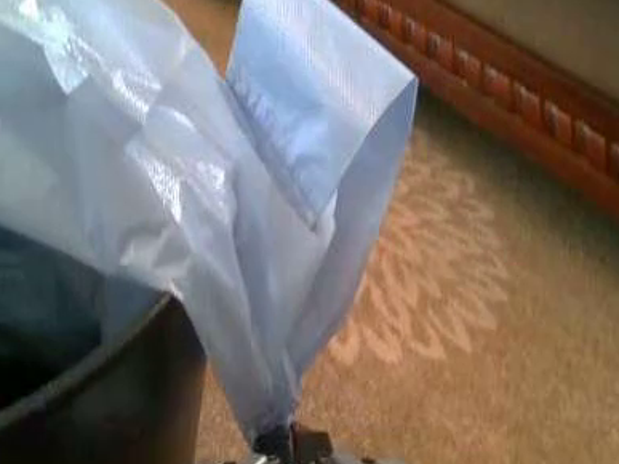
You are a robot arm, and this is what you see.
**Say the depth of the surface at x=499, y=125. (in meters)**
Looks like 0.687 m.

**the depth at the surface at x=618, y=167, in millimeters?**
Looks like 621 mm.

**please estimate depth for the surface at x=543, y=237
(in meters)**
Roughly 0.727 m from the viewpoint.

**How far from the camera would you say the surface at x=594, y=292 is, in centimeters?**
The depth is 67.7 cm.

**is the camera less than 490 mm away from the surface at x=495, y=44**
no

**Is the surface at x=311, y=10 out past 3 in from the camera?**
yes

